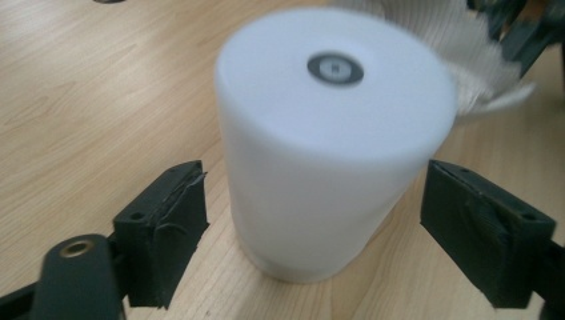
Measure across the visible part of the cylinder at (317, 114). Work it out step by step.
True size ≈ 12.1 cm
Edges: (234, 226), (386, 22)
Size in pixels = √((386 - 234)² + (226 - 22)²) = 254 px
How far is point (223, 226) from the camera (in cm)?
18.6
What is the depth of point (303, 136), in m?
0.08
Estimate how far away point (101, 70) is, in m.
0.27
